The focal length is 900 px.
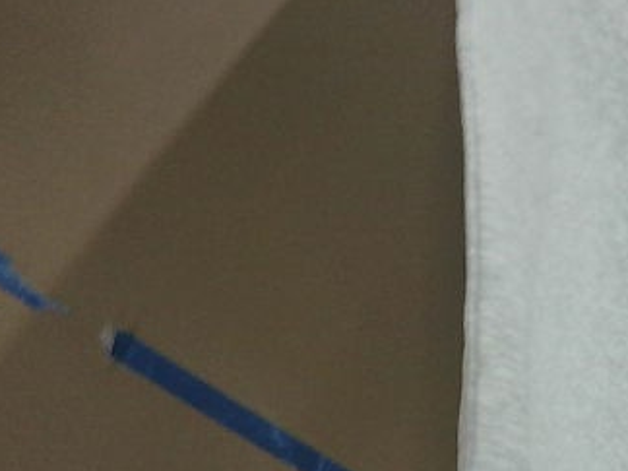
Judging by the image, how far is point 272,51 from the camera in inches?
13.47

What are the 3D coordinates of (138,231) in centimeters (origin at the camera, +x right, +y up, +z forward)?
(-6.2, 0.1, 33.5)

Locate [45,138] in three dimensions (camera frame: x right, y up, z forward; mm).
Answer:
(-92, 33, 327)

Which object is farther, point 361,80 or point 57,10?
point 361,80

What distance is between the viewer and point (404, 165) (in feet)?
1.155

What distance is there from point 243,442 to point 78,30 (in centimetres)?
16.0

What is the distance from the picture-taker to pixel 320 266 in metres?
0.349

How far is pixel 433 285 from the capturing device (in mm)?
355

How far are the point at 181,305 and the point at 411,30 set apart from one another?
0.447 feet

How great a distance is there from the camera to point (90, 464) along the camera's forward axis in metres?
0.334

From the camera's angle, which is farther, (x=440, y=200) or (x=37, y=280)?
(x=440, y=200)

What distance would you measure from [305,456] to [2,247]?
0.436ft

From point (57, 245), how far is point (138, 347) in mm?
46

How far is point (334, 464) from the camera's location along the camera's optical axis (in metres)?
0.351

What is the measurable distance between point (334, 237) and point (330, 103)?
0.167ft

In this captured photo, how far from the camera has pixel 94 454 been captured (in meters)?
0.334

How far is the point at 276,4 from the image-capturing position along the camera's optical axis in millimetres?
341

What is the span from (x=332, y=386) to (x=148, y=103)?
0.126m

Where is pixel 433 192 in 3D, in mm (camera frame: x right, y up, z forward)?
(47, 17, 353)

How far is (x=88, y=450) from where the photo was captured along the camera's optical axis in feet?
1.095
